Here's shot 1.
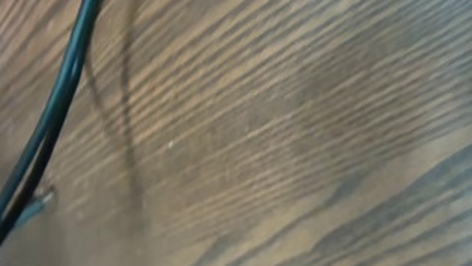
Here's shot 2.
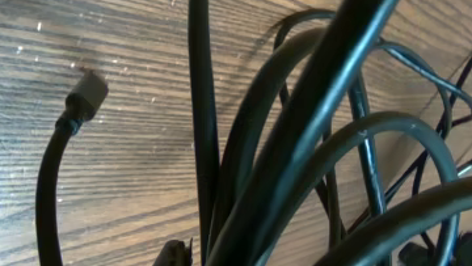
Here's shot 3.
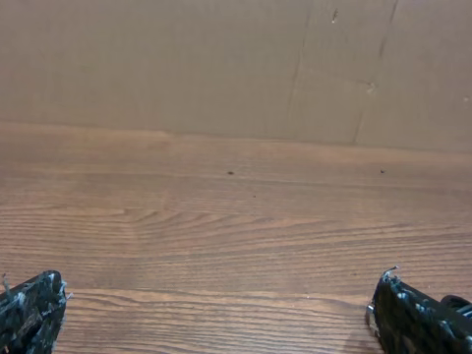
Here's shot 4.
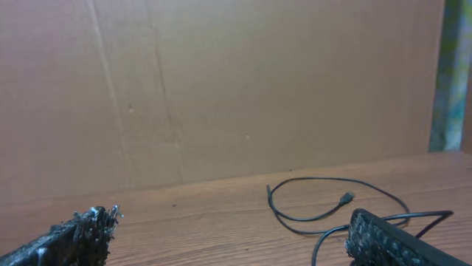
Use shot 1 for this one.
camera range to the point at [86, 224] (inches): 11.0
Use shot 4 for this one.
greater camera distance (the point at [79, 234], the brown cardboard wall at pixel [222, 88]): brown cardboard wall at pixel [222, 88]
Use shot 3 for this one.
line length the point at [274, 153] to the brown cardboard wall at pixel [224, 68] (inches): 6.9
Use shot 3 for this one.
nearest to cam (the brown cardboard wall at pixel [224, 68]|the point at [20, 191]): point at [20, 191]
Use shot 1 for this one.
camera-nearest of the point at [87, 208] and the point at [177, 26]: point at [177, 26]
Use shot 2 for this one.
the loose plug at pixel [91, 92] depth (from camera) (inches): 6.5
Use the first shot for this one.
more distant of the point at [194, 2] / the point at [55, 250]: point at [55, 250]
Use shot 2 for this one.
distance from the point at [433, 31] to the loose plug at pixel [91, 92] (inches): 9.7
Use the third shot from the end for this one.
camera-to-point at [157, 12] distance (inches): 6.7
